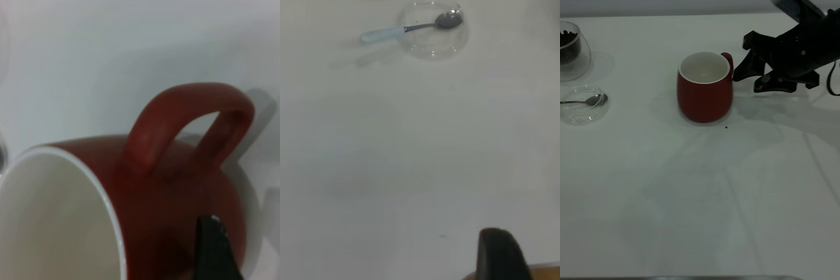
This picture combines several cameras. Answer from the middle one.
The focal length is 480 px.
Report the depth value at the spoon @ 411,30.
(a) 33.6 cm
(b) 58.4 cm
(b)
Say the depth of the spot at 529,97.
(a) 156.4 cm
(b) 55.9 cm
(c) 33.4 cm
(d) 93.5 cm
(b)
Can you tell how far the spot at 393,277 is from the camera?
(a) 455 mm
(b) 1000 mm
(a)
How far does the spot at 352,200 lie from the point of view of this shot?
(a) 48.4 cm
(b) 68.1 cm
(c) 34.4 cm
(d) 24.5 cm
(a)
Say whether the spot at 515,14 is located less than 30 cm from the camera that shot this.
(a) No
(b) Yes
(a)
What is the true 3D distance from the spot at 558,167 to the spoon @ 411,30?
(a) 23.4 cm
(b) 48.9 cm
(a)
